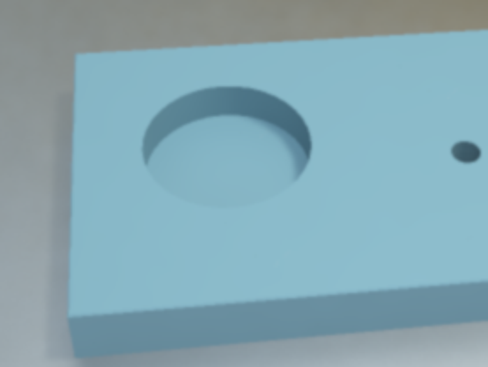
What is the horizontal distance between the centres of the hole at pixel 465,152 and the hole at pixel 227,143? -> 70 mm
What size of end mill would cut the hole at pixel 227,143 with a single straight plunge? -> 50 mm
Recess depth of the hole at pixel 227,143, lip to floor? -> 13 mm
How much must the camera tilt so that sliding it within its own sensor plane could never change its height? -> 42 deg
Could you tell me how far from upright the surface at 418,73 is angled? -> 90 deg
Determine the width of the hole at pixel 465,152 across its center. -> 9 mm
